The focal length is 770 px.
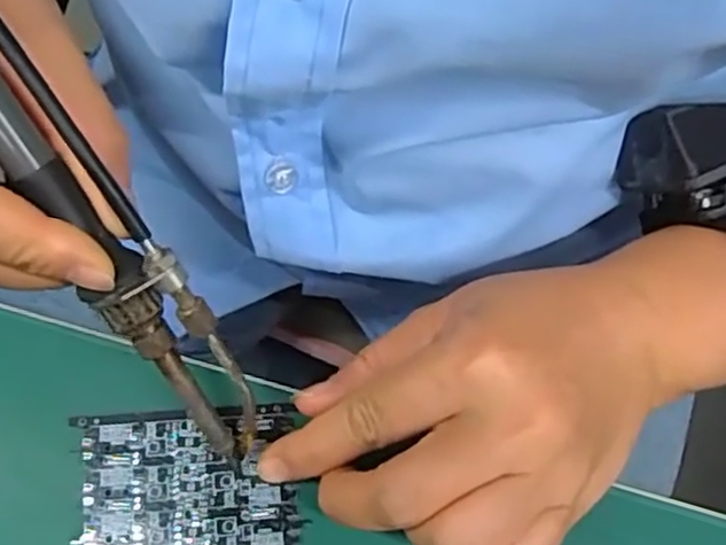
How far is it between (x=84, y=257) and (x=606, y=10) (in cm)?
14.4

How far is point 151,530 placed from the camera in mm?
255

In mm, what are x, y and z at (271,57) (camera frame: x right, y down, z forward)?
(-25, -56, 217)

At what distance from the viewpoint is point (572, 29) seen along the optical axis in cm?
19.1

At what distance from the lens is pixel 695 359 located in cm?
27.2

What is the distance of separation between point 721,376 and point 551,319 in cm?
7.3

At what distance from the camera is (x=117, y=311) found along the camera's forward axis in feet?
0.745

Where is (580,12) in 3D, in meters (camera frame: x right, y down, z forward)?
(0.049, -0.058, 0.188)

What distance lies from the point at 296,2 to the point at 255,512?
0.535 ft

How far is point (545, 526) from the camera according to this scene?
23.1cm

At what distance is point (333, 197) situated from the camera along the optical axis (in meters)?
0.296

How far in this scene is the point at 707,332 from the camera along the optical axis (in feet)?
0.893

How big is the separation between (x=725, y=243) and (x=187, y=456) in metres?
0.202

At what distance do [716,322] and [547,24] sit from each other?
0.446 feet

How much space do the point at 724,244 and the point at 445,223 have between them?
9.7 centimetres

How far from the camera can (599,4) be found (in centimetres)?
18.7

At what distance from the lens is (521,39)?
0.196 metres

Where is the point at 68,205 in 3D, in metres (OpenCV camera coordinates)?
(-0.083, -0.018, 0.217)
